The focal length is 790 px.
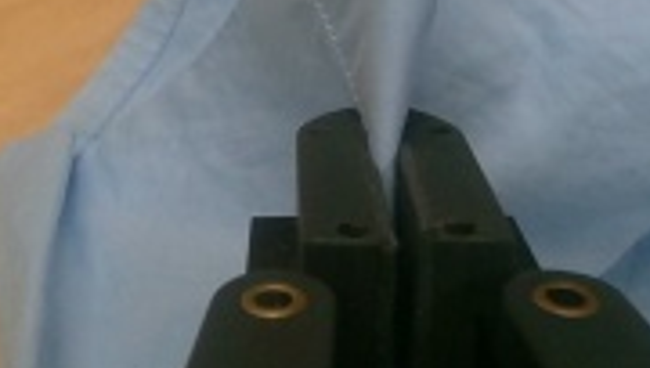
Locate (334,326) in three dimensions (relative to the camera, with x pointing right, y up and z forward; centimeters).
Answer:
(0.1, -1.3, 7.1)

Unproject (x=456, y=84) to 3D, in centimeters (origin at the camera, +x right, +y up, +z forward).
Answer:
(2.7, 2.1, 16.3)

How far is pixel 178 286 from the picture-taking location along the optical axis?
0.166m

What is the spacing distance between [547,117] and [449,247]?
8.7cm

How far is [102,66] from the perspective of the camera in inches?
7.29

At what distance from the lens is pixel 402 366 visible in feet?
0.289

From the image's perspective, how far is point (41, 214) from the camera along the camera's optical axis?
0.547ft

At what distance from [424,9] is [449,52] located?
2.03 inches

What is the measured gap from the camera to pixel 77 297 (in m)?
0.163

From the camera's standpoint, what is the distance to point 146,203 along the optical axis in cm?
17.3

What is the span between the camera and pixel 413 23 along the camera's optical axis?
11.3 centimetres

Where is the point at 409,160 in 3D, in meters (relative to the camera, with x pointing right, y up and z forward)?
(0.010, 0.003, 0.099)

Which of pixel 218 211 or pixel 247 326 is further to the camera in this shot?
pixel 218 211

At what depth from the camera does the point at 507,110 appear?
0.160 m

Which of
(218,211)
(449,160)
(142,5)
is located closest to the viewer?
(449,160)

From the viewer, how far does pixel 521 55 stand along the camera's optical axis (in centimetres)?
16.4

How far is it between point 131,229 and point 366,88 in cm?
7.7

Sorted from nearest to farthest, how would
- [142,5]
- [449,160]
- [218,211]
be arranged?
[449,160]
[218,211]
[142,5]

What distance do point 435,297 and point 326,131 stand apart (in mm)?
38

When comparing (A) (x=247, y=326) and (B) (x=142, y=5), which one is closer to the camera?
(A) (x=247, y=326)

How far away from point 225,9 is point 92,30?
0.034 meters

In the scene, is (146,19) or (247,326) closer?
(247,326)

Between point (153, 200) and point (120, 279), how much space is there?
0.019 meters
